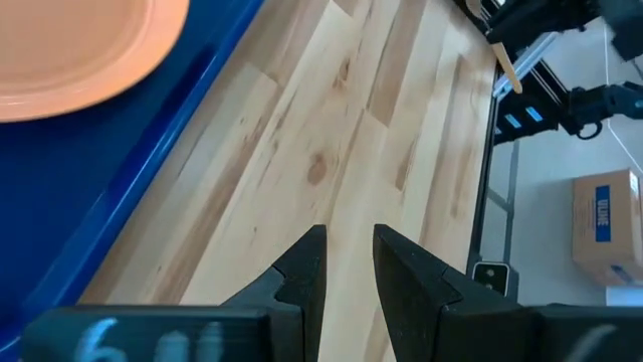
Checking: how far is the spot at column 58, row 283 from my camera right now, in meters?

around 0.192 meters

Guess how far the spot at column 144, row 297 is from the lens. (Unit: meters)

around 0.226 meters

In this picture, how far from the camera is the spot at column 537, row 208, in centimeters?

around 249.1 centimeters

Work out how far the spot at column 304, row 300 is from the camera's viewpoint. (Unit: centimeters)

around 6.0 centimeters

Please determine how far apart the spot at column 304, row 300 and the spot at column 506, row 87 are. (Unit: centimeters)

around 62.1 centimeters

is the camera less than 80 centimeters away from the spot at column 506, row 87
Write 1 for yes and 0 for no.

1

